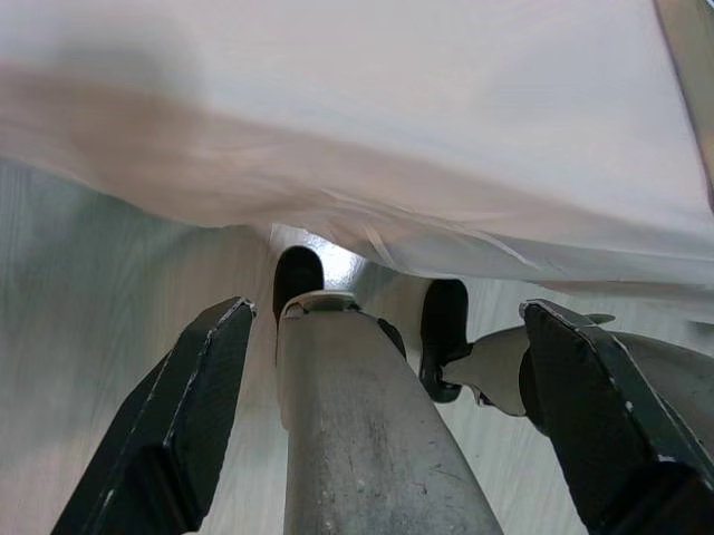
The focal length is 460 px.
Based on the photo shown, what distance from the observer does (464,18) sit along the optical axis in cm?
16.1

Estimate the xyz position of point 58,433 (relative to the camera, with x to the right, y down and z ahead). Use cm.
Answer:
(-38.4, 21.2, 57.6)

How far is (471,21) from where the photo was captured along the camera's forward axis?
0.531ft

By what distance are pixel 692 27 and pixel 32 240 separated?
643mm

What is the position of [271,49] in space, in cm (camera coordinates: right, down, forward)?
(-2.8, -6.9, 14.4)

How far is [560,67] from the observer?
170 mm

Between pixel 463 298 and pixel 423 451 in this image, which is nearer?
pixel 423 451

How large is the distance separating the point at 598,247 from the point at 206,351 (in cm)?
17.1

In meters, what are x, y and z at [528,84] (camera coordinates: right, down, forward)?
(0.062, -0.067, 0.166)

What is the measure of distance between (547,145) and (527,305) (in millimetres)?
80

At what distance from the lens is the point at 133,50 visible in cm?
13.6

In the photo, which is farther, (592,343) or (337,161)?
(337,161)

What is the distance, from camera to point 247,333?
108mm

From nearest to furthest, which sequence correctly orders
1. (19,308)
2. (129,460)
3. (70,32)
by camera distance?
(129,460)
(70,32)
(19,308)

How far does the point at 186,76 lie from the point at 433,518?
0.15m

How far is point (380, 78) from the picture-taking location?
0.501ft

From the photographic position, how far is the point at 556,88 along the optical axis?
0.17 metres

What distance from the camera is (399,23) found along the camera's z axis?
0.15 metres

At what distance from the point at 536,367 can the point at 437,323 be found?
0.53 m

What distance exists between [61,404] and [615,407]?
668 mm

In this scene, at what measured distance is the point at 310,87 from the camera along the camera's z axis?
0.483 ft

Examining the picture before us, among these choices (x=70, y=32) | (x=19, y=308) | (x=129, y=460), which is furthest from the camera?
(x=19, y=308)

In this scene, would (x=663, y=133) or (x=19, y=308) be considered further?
(x=19, y=308)
